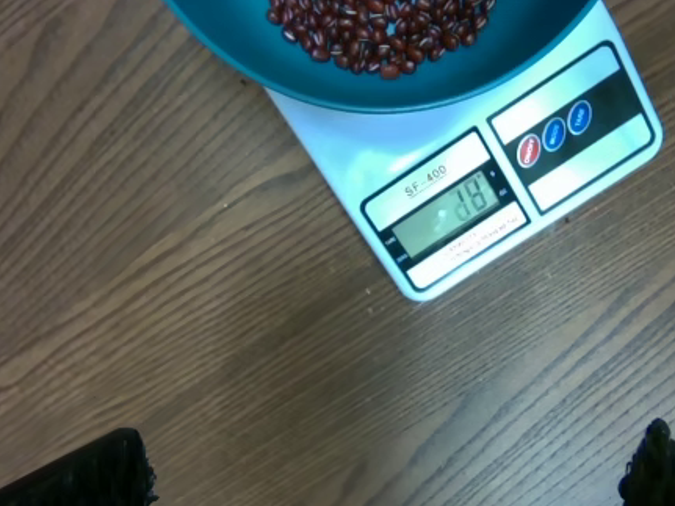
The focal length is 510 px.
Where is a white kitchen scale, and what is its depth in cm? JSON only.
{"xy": [456, 176], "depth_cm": 24.8}
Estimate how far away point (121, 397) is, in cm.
28.6
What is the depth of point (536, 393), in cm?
29.0
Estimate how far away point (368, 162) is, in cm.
24.4
